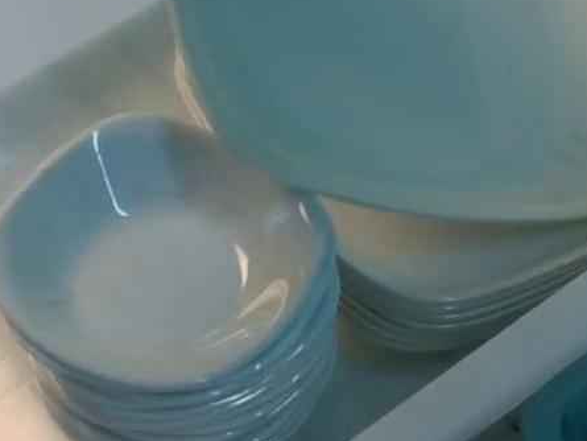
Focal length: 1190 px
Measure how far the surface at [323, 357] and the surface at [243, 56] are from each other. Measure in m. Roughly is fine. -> 0.13 m
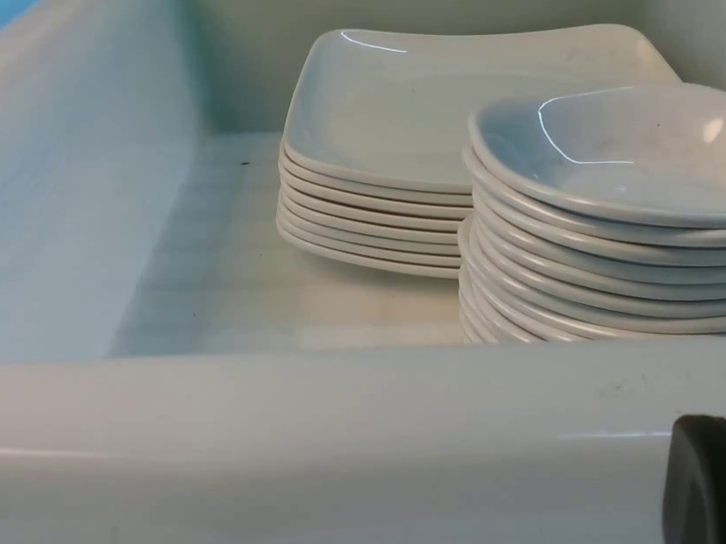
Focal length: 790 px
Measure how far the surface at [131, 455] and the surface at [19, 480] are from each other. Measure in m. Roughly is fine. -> 0.02 m
